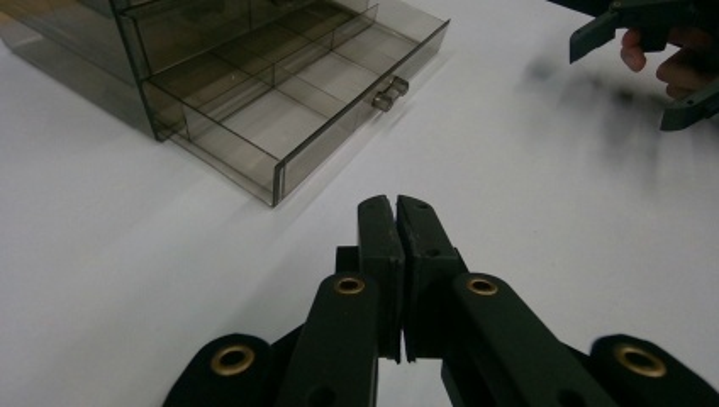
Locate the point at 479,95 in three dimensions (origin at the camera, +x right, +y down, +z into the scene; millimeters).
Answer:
(96, -87, 297)

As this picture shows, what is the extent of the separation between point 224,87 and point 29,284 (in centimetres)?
15.2

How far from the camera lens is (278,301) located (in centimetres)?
16.3

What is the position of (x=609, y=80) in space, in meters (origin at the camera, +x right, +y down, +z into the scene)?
(0.241, -0.119, 0.353)

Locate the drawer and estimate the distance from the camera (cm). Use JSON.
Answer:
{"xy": [289, 109], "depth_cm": 24.3}

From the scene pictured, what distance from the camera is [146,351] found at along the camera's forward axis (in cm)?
14.1

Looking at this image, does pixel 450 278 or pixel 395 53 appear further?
pixel 395 53

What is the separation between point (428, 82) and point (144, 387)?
10.51 inches

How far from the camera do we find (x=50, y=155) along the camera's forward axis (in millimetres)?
189

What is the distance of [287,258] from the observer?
17.7 centimetres

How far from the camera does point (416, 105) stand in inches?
10.70

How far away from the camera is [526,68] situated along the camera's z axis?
0.34 m

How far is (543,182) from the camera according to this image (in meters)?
0.24

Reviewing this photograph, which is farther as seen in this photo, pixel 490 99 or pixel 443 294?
pixel 490 99

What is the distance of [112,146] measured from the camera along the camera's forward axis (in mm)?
199

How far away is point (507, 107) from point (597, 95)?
0.348ft

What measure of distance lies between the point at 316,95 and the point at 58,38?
0.14 metres

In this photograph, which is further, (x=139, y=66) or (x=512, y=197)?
(x=512, y=197)
